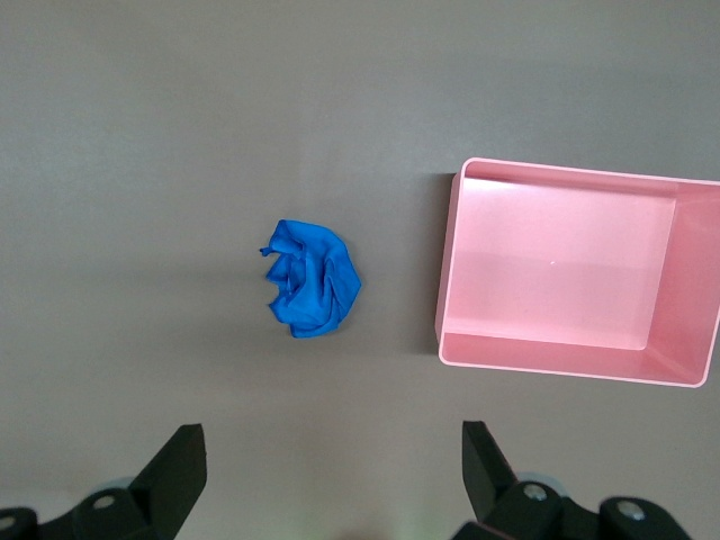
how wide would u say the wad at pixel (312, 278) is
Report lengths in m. About 0.115 meters
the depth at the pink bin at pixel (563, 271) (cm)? About 59.7 centimeters
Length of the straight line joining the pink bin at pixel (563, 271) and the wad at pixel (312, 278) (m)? About 0.343 meters
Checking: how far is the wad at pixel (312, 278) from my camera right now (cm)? About 57.1 centimeters
